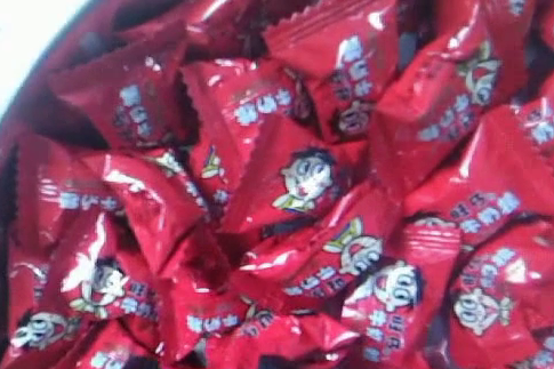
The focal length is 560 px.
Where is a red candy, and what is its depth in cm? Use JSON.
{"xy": [507, 295], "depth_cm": 13.7}
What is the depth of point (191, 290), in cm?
14.4
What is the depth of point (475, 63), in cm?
12.5
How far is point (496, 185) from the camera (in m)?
0.13
